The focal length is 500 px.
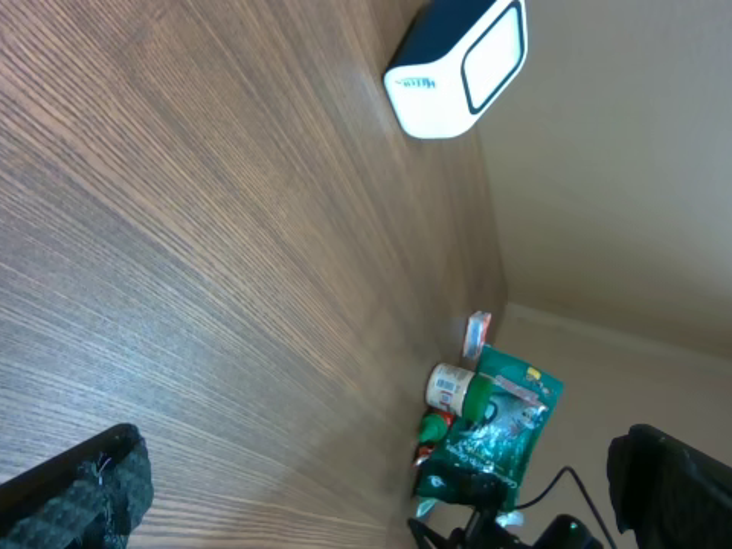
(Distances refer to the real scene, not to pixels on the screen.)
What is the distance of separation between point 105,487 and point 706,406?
40.66 inches

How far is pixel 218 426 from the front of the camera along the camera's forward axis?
34.8cm

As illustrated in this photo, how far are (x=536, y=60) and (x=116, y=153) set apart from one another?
0.45 m

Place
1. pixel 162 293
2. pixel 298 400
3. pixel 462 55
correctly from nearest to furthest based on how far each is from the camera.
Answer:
1. pixel 162 293
2. pixel 462 55
3. pixel 298 400

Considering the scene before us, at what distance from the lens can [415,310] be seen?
613 millimetres

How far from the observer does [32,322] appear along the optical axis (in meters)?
0.22

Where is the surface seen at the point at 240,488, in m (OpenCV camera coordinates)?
(-0.097, 0.167, 0.387)

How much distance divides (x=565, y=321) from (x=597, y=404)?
178 millimetres

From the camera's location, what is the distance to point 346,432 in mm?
525

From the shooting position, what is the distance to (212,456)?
34.9 cm

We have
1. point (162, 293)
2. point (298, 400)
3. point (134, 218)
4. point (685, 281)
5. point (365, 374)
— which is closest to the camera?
point (134, 218)

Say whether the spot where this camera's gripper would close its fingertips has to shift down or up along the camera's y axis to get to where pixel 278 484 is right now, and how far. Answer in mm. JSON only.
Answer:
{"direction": "down", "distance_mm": 148}

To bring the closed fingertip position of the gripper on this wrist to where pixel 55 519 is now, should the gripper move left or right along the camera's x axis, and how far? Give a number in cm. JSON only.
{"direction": "left", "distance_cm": 4.8}

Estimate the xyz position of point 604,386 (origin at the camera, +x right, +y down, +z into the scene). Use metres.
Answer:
(0.470, 0.221, 0.949)

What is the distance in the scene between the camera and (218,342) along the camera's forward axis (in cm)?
32.8

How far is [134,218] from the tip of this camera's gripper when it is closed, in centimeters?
20.9

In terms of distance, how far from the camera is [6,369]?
218 mm

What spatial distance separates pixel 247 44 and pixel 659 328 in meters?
0.89

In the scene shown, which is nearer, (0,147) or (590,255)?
(0,147)

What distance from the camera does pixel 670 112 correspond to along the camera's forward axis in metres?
0.50

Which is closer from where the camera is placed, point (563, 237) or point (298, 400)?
point (298, 400)

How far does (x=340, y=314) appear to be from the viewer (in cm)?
45.7

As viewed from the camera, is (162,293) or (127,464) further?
(162,293)

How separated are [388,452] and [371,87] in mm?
457

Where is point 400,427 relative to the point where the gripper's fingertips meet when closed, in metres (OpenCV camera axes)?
(0.044, 0.174, 0.575)

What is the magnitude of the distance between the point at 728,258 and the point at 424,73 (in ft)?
1.74

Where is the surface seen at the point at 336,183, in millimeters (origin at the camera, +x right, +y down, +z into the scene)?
(-24, -73, 402)
